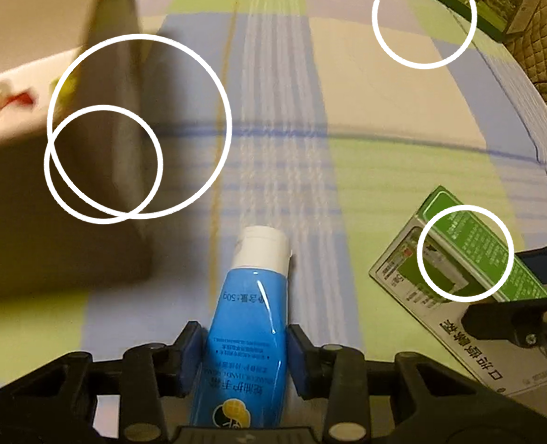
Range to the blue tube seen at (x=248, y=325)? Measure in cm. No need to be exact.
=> Roughly 14 centimetres
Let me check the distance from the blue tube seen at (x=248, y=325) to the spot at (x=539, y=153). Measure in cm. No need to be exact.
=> Roughly 32 centimetres
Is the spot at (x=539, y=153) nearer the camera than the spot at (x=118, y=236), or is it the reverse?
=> The spot at (x=118, y=236)
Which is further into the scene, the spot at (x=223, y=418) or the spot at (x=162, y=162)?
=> The spot at (x=162, y=162)
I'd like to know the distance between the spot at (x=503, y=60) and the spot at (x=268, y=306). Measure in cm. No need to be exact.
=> Roughly 44 centimetres
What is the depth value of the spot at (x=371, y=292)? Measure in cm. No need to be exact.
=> Roughly 18 centimetres
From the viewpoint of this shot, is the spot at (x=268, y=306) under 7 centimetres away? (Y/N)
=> N
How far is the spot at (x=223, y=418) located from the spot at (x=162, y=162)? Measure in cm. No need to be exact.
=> Roughly 16 centimetres
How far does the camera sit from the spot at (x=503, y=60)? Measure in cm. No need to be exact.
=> Roughly 35 centimetres
